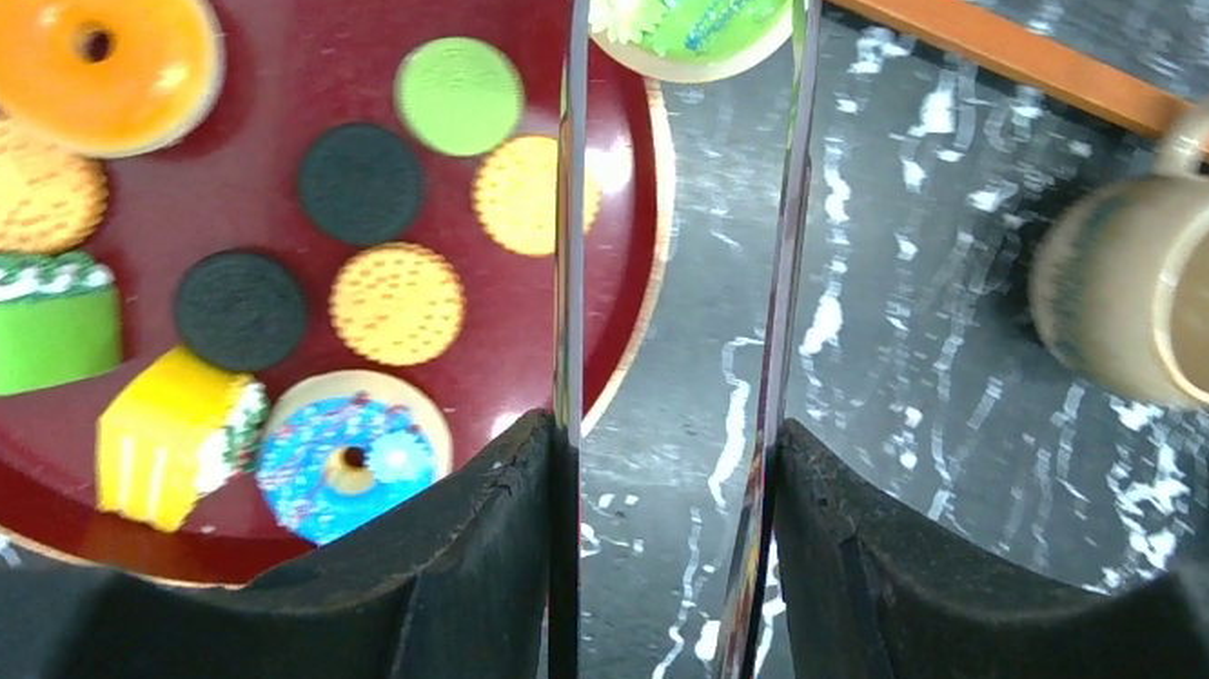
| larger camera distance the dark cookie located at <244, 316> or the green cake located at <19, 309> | dark cookie |
